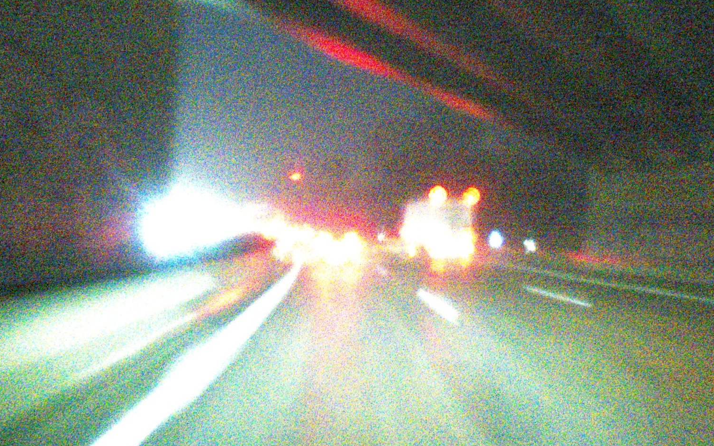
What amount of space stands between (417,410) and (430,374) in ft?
5.98

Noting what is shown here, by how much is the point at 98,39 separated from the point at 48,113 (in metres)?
1.86

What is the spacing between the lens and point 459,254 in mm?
50055

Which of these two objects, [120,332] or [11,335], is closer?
[11,335]

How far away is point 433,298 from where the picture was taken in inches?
746

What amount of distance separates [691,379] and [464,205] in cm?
4194

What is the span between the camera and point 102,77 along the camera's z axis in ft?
35.1

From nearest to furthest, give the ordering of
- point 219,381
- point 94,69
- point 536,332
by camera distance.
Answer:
point 219,381, point 94,69, point 536,332

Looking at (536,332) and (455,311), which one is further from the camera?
(455,311)

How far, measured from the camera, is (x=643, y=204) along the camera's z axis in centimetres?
3462

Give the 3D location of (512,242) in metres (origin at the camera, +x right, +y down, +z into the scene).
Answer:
(12.57, 1.47, 61.50)

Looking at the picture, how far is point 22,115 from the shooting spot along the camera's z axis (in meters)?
8.14

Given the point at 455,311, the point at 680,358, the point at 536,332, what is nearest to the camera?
the point at 680,358

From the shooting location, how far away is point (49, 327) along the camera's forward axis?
25.0ft

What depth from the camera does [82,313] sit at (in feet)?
28.3

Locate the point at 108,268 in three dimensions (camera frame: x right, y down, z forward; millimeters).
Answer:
(-3727, 653, 11564)

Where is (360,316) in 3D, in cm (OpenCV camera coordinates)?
(6, 167, 1424)

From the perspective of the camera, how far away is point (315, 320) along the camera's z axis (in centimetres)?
1409

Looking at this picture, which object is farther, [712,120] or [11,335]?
[712,120]

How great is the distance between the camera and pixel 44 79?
347 inches

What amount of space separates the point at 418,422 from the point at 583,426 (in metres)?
1.34

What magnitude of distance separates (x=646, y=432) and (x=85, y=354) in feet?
19.1

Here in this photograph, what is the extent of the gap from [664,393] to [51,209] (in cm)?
705
